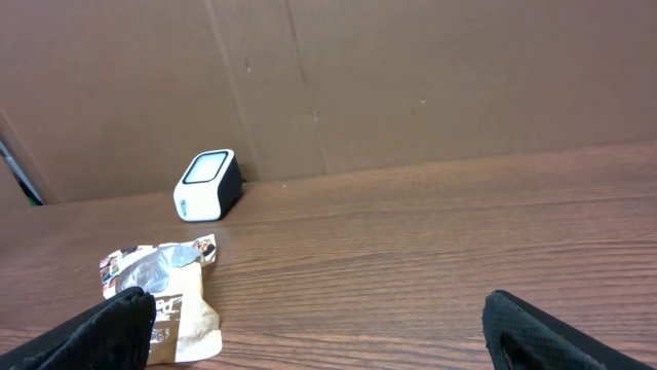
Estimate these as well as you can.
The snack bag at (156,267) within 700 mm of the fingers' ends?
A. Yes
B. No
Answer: A. Yes
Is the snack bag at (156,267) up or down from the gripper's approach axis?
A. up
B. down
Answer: B. down
